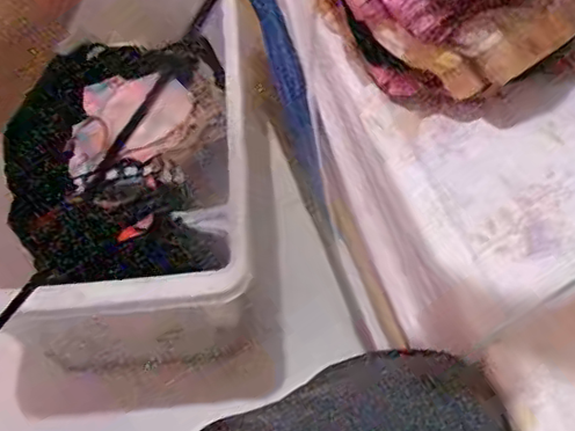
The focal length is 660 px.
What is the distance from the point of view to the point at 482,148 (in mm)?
646

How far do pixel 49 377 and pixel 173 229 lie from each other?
0.898ft

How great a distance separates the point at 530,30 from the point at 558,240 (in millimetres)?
189

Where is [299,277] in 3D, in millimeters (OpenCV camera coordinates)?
(22, 112, 1192)

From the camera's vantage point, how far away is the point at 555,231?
60.4 centimetres

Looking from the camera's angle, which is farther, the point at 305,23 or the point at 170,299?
the point at 305,23

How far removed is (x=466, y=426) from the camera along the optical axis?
52.7cm

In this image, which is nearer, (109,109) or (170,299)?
(170,299)

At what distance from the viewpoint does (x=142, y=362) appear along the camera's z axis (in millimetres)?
943

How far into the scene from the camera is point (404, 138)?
64.7 centimetres

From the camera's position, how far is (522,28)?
56.0 cm

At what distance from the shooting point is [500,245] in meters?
0.601

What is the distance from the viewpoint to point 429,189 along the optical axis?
0.615 metres

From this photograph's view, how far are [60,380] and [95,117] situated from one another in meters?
0.366

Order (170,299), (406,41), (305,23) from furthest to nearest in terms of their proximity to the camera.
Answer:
(305,23)
(170,299)
(406,41)

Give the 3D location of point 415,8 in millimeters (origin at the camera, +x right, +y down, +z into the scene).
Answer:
(109, -177, 560)

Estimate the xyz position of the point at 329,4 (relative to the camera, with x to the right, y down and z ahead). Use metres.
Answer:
(0.046, -0.228, 0.710)

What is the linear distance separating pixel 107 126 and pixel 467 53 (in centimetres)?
50.7

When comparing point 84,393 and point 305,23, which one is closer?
point 305,23

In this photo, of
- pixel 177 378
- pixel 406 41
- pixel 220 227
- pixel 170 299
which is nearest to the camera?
pixel 406 41

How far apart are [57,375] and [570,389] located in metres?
0.674

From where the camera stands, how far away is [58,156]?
2.901ft

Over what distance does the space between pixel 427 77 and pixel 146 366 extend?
0.574 meters
